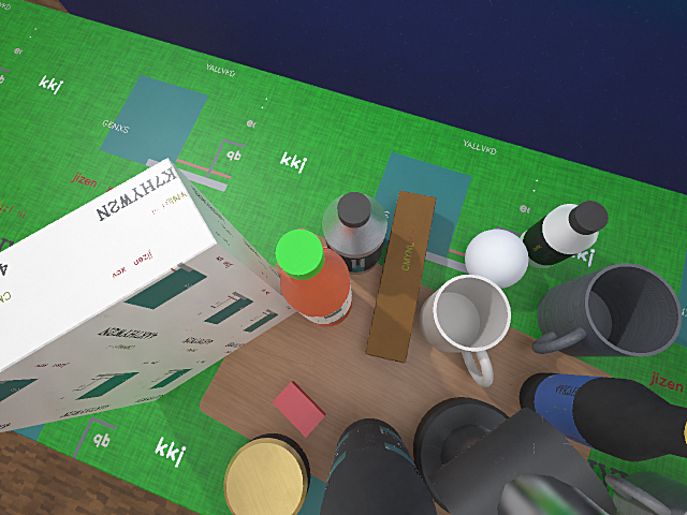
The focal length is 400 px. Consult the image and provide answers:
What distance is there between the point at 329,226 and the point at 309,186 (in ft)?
0.479

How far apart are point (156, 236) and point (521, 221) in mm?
430

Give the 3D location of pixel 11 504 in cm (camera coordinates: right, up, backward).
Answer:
(-94.5, -70.4, -115.0)

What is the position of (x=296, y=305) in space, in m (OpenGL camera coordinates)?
(-0.038, -0.039, -0.333)

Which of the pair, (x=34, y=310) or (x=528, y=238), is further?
(x=528, y=238)

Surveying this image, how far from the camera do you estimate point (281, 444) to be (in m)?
0.412

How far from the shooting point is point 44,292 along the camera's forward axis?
0.648 feet

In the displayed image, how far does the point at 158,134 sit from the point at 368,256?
1.139ft

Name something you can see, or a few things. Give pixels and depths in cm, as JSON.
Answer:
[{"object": "ball", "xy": [497, 256], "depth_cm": 42.1}, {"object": "bottle", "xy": [313, 278], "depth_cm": 27.6}, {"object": "mug", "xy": [655, 486], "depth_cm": 38.8}]

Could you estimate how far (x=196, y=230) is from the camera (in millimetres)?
202

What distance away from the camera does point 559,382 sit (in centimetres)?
37.8

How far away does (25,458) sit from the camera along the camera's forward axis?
1178mm

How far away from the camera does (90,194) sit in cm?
52.7

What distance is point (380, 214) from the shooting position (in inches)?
15.41

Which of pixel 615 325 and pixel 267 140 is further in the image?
pixel 267 140

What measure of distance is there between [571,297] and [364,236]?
212mm

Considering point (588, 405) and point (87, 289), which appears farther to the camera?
point (588, 405)

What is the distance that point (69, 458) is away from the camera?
46.21 inches
